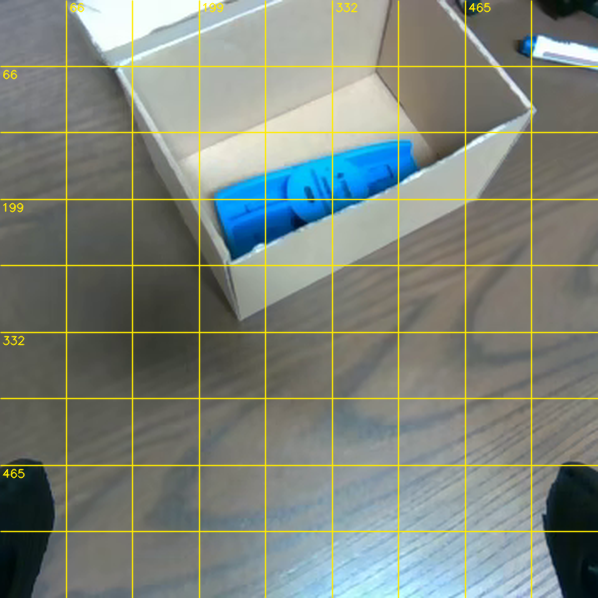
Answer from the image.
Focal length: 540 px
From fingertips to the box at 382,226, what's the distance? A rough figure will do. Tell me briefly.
The distance separating the box at 382,226 from the fingertips is 26 cm.
